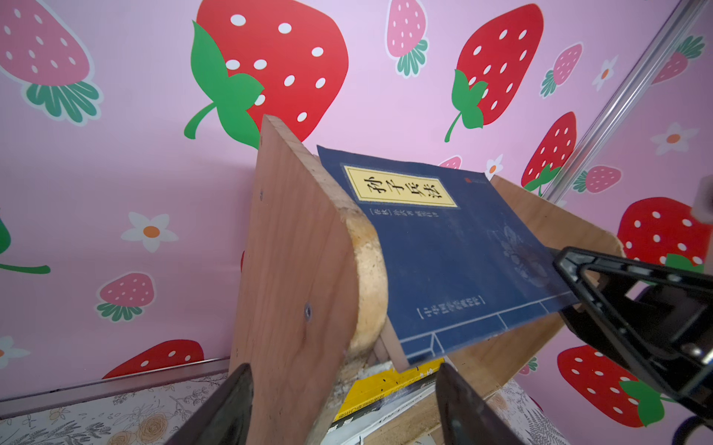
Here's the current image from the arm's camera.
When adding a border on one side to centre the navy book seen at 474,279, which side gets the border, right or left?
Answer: Right
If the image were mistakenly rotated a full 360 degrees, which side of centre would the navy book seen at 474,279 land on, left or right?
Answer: Right
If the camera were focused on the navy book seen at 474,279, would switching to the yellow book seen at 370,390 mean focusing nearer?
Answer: No
